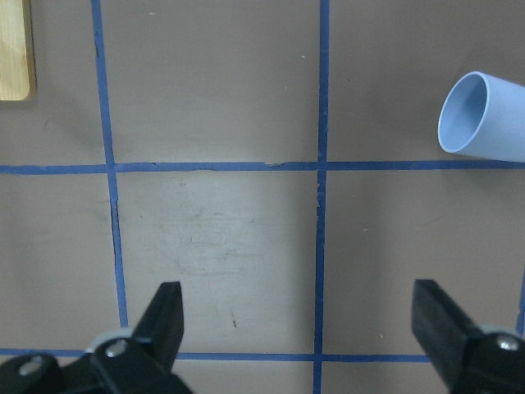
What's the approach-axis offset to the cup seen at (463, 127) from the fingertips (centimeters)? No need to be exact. 25 cm
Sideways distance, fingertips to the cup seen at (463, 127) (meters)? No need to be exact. 0.18 m to the right
